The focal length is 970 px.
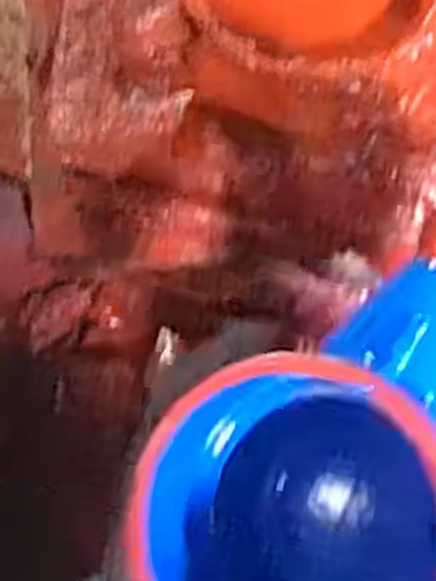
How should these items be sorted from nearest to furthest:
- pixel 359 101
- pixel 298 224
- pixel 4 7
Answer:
1. pixel 359 101
2. pixel 298 224
3. pixel 4 7

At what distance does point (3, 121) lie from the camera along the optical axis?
66.4 cm

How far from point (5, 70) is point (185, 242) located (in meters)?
0.19

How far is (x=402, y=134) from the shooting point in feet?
1.73

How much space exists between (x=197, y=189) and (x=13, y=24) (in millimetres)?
219

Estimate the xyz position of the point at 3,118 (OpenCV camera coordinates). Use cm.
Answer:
(-15.0, -11.9, 66.3)

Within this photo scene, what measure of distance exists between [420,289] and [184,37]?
26.4 cm

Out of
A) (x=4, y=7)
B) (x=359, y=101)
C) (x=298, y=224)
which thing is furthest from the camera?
(x=4, y=7)

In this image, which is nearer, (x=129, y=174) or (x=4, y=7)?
(x=129, y=174)

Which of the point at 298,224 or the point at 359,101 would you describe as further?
the point at 298,224

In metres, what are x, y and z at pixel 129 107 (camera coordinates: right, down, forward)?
(-0.053, -0.110, 0.574)

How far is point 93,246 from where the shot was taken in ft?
1.96

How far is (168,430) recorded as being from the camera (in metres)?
0.24

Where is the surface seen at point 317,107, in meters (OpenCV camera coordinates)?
(0.054, -0.100, 0.526)

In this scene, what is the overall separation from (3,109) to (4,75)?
2.6cm

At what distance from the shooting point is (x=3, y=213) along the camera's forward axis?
93.6 centimetres

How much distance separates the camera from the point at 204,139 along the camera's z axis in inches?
22.34

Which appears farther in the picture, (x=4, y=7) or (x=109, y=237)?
(x=4, y=7)

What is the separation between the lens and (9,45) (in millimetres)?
677

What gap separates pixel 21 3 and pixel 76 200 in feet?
0.64

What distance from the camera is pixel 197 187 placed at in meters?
0.57

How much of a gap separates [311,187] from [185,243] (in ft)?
0.31

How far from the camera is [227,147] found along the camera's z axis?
563 millimetres
